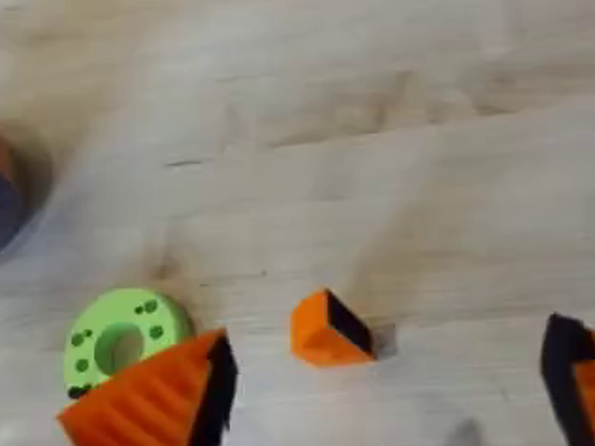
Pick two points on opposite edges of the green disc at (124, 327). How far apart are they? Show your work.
Physical span ≈ 8.6 cm
Endpoints: (65, 360), (172, 301)
Span in pixels = √((172 − 65)² + (360 − 301)²) = 122 px
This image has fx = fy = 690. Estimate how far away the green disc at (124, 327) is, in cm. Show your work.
Depth = focal length × physical span ÷ span in pixels = 690 × 8.6 ÷ 122 = 48.6 cm
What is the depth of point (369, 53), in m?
0.511
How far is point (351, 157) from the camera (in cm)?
48.9
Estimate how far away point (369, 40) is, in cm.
51.5
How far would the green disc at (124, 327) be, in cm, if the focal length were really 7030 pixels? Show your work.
Depth = focal length × physical span ÷ span in pixels = 7030 × 8.6 ÷ 122 = 495.6 cm
